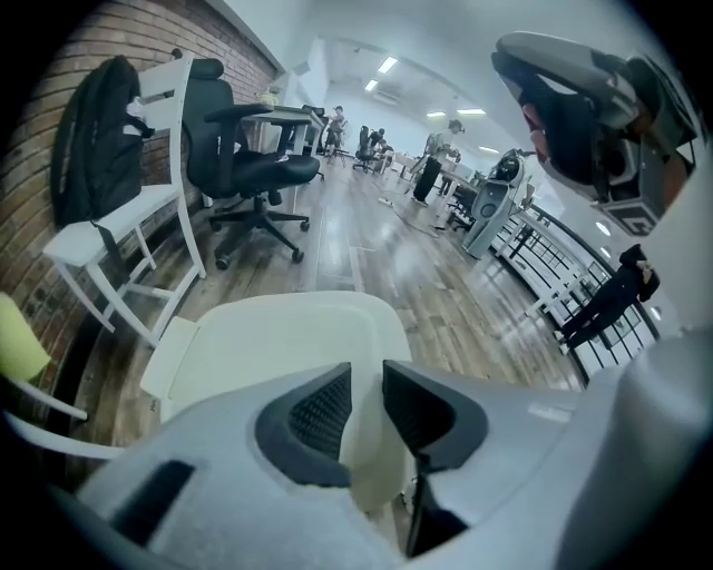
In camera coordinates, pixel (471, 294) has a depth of 117.2 centimetres.
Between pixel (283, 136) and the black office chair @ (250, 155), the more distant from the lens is pixel (283, 136).
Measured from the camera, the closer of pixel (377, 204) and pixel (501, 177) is pixel (501, 177).
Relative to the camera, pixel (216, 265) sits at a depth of 64.7 centimetres.
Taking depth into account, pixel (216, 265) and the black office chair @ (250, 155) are 51.2 centimetres apart.
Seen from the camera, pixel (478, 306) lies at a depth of 108.4 centimetres.
